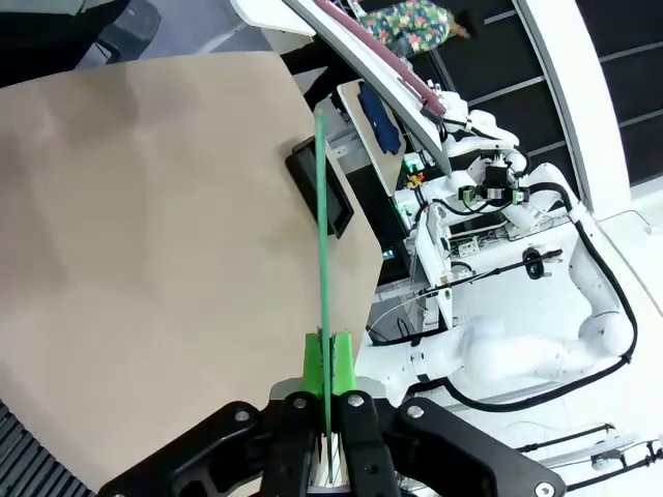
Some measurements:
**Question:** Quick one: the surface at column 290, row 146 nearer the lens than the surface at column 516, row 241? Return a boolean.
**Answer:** True

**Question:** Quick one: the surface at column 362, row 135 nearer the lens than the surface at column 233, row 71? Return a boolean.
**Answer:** False

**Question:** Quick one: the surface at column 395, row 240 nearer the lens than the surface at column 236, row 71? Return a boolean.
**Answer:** False

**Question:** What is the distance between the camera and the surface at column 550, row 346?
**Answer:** 0.747 m.

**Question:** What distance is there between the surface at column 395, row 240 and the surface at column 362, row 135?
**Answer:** 0.554 m.

